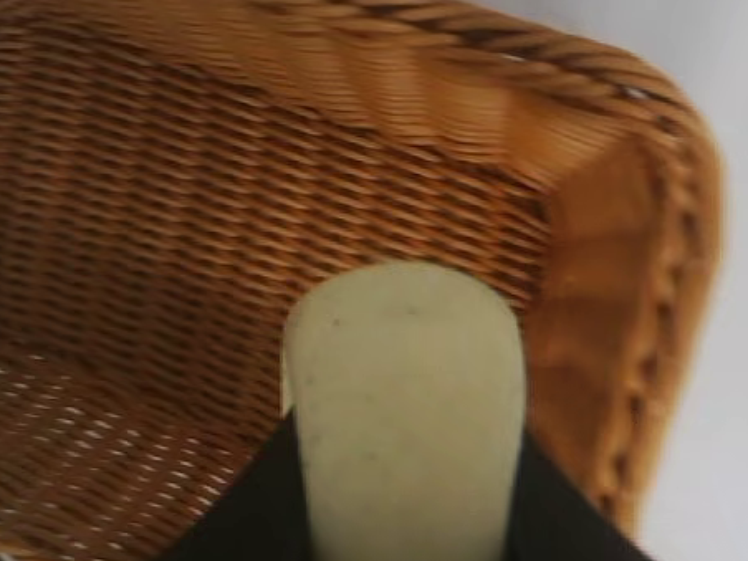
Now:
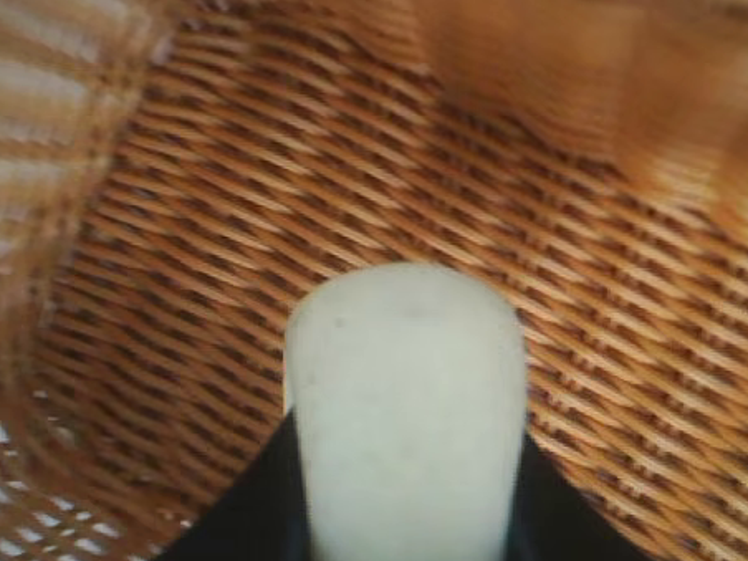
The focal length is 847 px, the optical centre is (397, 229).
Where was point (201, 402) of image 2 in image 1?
[48, 280]
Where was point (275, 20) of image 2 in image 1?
[43, 21]
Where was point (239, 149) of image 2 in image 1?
[37, 110]
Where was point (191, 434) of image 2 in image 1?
[45, 301]
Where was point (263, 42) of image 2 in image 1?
[38, 36]
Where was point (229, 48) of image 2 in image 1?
[18, 45]
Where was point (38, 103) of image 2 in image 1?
out of view
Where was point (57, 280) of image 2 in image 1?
out of view
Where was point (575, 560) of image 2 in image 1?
on the gripper
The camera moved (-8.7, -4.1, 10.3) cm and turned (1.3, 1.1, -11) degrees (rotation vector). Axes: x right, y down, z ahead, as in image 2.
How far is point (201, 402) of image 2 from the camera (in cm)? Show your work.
Match in image 1: (48, 280)
Lens distortion: small
Without the rotation = (48, 280) rotated by (-1.3, -1.1, 11) degrees = (23, 230)
Shift in x = 23 − 201 = -178 px
Pixels from centre = 23 − 397 = -374 px
Depth = (focal length × move right − pixels from centre × move ahead) ÷ shift = (847 × (-8.7) − (-374) × 10.3) ÷ (-178) = (-7368.9 − (-3852.2)) ÷ (-178) = -3516.7 ÷ (-178) = 19.8 cm
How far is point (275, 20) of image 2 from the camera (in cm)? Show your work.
Match in image 1: (43, 21)
Lens distortion: small
Without the rotation = (43, 21) rotated by (-1.3, -1.1, 11) degrees = (71, -26)
Shift in x = 71 − 275 = -204 px
Pixels from centre = 71 − 397 = -326 px
Depth = (focal length × move right − pixels from centre × move ahead) ÷ shift = (847 × (-8.7) − (-326) × 10.3) ÷ (-204) = (-7368.9 − (-3357.8)) ÷ (-204) = -4011.1 ÷ (-204) = 19.7 cm
